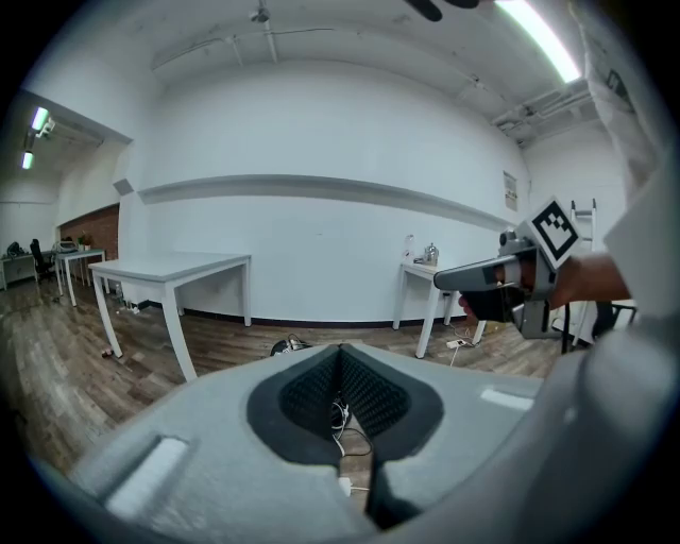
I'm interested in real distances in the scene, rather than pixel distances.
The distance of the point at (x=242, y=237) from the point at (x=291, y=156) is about 0.9 metres.
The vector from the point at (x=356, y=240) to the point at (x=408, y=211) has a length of 0.6 metres.
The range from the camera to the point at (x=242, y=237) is 1.4 metres.
